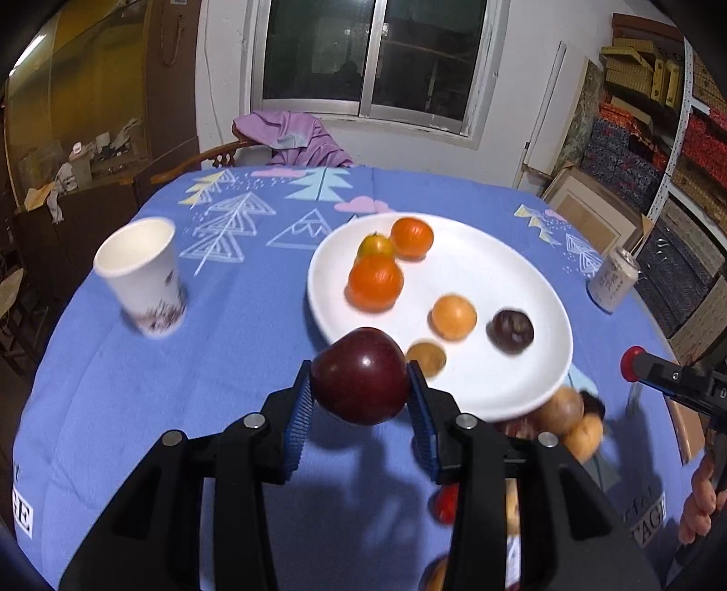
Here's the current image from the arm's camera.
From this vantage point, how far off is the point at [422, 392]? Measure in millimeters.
approx. 94 millimeters
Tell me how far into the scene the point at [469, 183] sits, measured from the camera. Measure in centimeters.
approx. 53.0 centimeters
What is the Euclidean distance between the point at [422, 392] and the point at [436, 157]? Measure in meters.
approx. 1.400 meters
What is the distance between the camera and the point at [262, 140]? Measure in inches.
approx. 34.2 inches
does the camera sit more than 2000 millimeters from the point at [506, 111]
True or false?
false
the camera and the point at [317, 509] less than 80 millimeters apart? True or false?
false
